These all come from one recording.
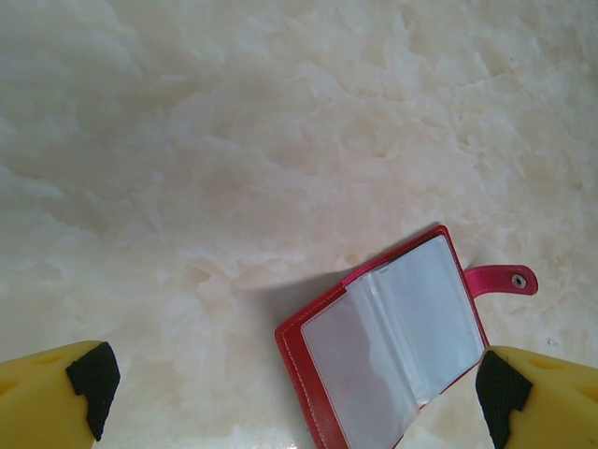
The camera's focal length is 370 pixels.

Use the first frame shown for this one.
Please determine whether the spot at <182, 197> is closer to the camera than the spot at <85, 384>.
No.

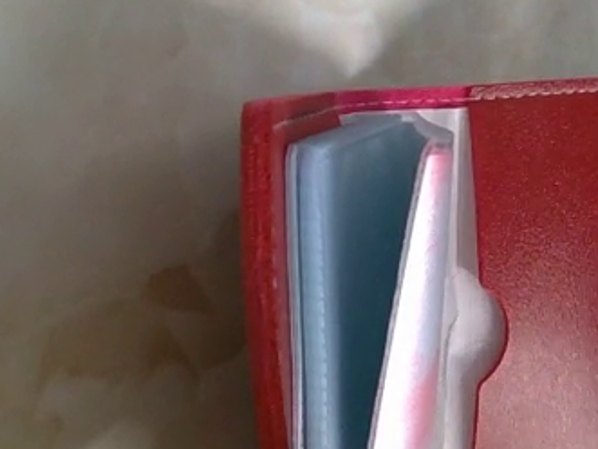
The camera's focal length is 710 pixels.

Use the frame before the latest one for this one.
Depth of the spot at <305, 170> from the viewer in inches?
9.0 in.

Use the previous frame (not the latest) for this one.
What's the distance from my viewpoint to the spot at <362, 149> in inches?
9.8 in.

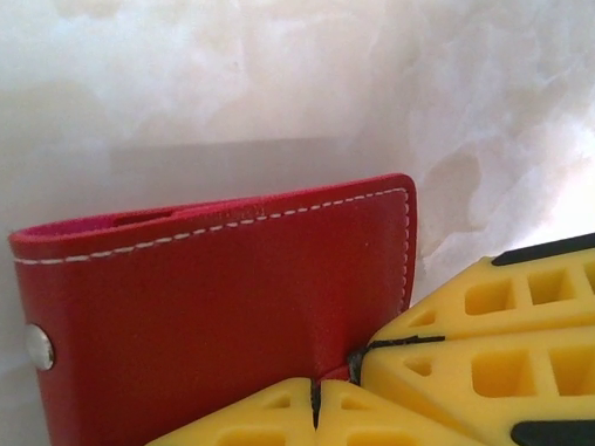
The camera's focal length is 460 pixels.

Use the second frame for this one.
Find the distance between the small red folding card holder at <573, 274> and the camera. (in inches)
6.0 in.

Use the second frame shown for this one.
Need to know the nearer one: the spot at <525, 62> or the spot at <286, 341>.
The spot at <286, 341>.

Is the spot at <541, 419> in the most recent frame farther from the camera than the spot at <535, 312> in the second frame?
No.

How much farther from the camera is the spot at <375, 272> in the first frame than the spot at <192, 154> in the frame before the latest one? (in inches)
4.6 in.

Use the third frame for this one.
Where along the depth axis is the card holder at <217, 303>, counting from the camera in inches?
3.0 in.

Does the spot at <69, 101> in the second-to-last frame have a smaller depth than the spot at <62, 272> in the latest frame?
No.

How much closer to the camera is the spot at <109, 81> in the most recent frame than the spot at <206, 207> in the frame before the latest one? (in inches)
1.7 in.

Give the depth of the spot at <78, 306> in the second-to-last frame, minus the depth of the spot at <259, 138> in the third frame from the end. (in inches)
-4.6 in.

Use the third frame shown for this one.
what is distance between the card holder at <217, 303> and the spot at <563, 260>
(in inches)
2.8 in.

